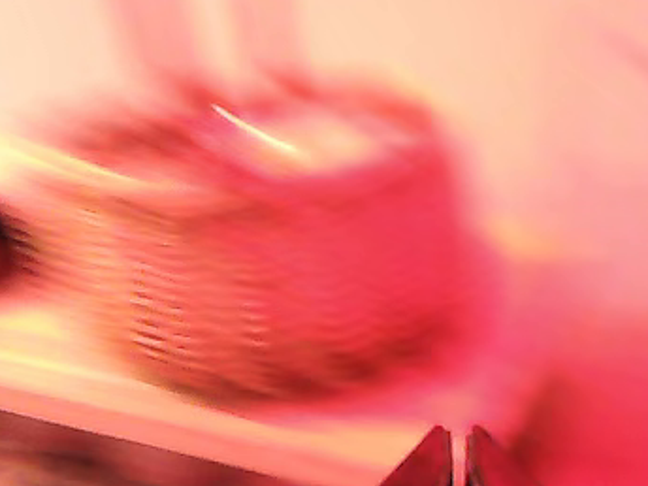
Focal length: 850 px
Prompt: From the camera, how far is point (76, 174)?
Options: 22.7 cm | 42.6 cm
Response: 42.6 cm

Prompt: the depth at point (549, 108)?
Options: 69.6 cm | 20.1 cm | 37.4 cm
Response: 69.6 cm

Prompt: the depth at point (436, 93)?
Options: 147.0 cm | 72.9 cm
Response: 72.9 cm

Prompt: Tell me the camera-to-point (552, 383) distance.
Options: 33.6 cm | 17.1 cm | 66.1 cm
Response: 66.1 cm

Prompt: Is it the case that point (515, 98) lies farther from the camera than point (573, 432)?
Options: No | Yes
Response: Yes

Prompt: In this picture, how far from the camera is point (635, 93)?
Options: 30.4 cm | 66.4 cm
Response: 66.4 cm

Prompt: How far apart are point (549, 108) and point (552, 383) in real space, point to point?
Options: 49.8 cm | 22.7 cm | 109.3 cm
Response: 22.7 cm

